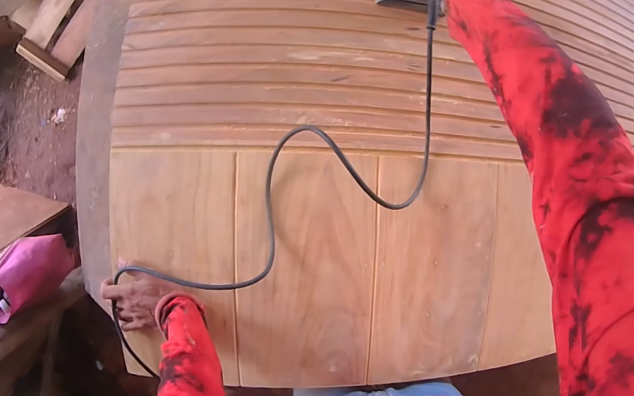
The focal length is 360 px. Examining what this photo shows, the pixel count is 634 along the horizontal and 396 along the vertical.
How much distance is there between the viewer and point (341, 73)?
1.695 feet

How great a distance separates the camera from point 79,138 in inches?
22.65

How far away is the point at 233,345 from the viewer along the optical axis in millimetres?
519

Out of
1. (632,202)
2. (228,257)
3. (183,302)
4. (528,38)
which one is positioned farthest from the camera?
(228,257)

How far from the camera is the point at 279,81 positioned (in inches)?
20.18

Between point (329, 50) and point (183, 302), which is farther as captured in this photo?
point (329, 50)

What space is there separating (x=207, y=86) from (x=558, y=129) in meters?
0.468

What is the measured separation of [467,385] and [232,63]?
172.0 cm

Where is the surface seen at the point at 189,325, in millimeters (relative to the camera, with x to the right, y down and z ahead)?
(-171, 169, 426)

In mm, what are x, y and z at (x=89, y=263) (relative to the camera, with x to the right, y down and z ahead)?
(-456, 130, 592)

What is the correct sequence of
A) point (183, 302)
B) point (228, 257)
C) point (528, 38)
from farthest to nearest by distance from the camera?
point (228, 257) > point (183, 302) > point (528, 38)

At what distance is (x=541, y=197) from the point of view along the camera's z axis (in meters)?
0.242

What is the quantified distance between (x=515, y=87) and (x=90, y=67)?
0.720m

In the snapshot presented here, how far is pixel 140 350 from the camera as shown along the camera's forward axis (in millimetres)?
513

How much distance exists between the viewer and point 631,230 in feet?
0.483

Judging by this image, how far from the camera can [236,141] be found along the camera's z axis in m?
0.509

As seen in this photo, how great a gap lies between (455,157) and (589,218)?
1.219ft

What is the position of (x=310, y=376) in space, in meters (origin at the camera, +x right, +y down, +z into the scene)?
(-0.013, 0.295, 0.531)

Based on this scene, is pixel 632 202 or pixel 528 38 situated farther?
pixel 528 38

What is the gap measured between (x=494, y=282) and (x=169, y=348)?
1.709 feet

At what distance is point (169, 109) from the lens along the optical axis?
0.502 meters

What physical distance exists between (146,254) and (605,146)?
0.578 meters
